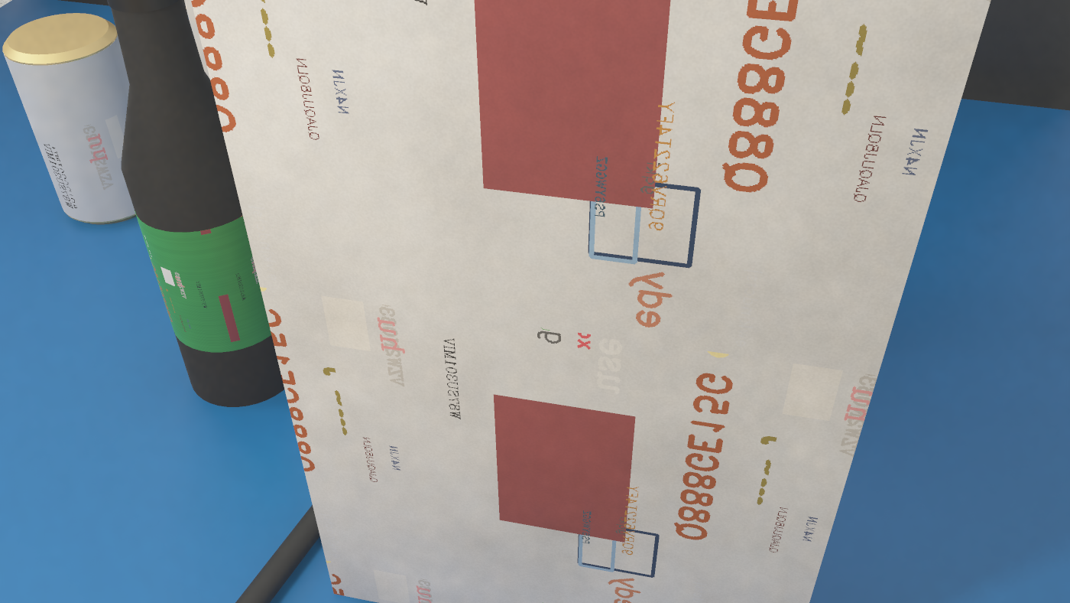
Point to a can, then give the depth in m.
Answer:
[76,109], 0.598 m

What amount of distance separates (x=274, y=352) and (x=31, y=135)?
0.366 metres

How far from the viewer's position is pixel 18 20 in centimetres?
90.4

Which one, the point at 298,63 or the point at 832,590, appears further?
the point at 832,590

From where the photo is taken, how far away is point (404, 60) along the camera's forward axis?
0.258 metres

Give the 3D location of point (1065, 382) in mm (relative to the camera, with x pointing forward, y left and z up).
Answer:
(536, -288, -44)

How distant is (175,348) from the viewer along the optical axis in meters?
0.562

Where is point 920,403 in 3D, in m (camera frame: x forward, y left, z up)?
(0.524, -0.205, -0.054)

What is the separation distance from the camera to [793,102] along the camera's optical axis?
9.52 inches

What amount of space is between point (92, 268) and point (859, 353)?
1.645 feet

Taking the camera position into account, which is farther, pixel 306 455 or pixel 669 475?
pixel 306 455

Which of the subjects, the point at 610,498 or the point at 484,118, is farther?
the point at 610,498

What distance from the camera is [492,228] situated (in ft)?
0.942

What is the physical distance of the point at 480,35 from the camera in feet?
0.817

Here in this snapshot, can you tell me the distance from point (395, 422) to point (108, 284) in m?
0.336

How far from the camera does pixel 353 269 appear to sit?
310 millimetres

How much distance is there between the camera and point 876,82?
234 mm

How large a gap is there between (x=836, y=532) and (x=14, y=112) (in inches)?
26.82
